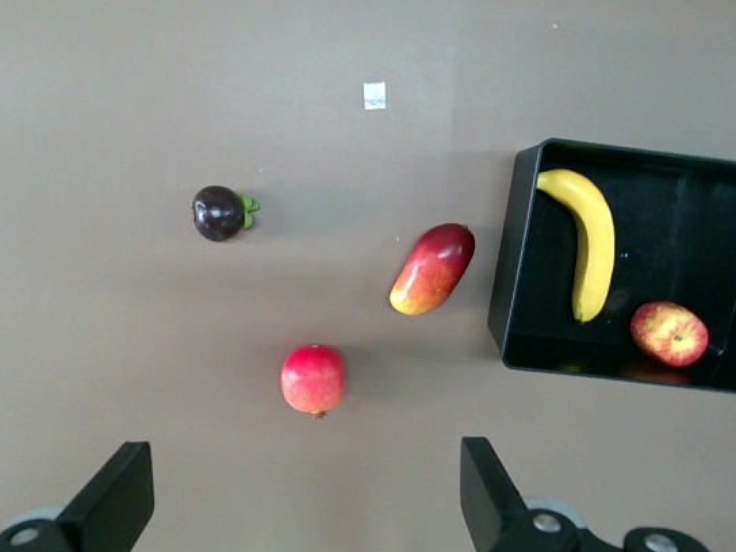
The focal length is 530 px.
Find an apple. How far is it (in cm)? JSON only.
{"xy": [667, 329], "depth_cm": 58.6}
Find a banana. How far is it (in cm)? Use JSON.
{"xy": [564, 186], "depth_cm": 57.7}
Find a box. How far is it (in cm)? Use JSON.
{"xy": [692, 214], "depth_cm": 62.1}
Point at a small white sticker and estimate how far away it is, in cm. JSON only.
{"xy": [372, 91], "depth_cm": 59.7}
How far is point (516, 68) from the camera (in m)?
0.59
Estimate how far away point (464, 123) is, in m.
0.60
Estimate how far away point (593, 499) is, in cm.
68.8
